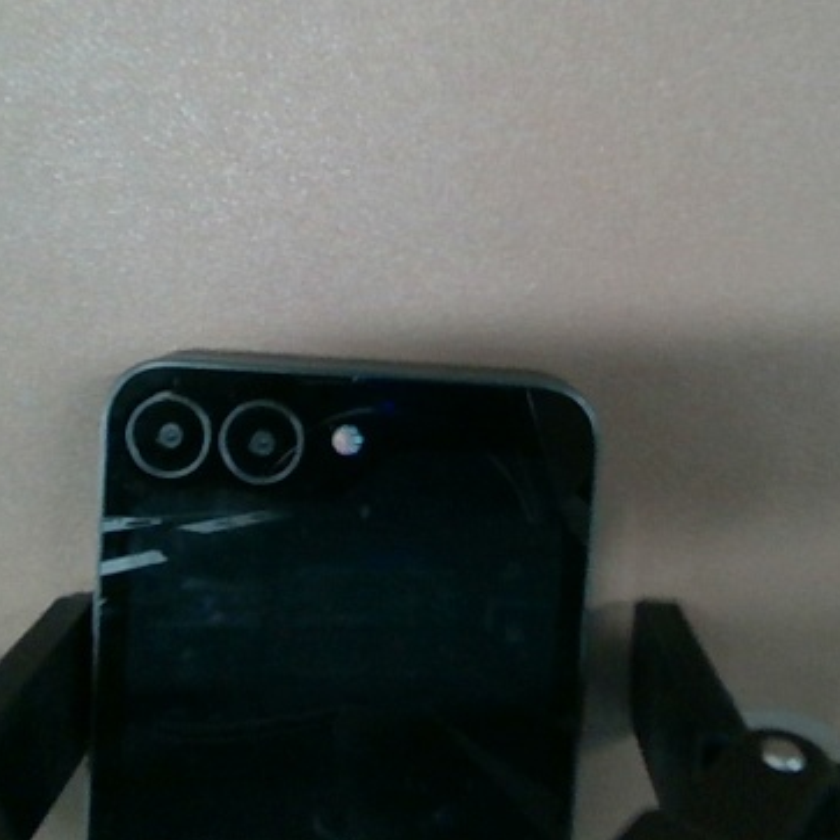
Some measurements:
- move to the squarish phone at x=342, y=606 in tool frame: 0.3 centimeters left, 1.9 centimeters up, 3.3 centimeters back
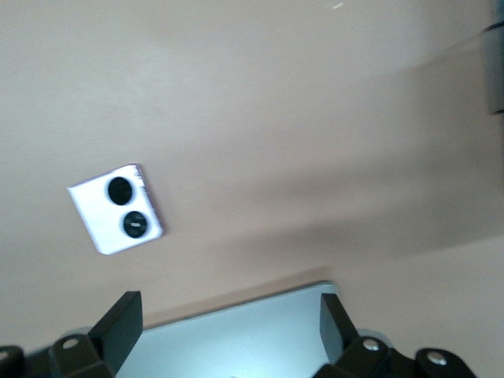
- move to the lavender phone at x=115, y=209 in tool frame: 14.2 centimeters left, 1.7 centimeters up, 17.9 centimeters forward
